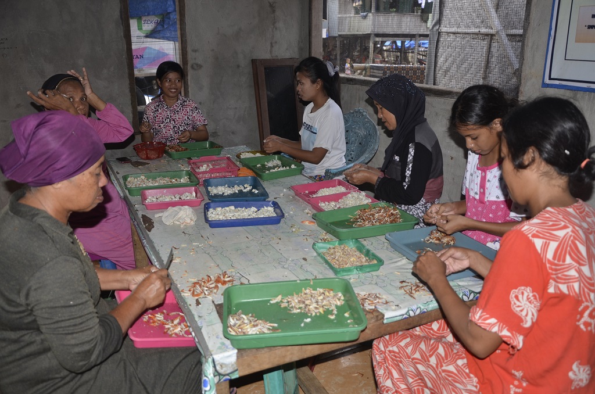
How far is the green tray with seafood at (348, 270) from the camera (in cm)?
227.5
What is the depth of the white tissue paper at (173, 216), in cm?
285.7
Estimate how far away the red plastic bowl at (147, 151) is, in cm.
452.3
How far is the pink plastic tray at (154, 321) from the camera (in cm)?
194.4
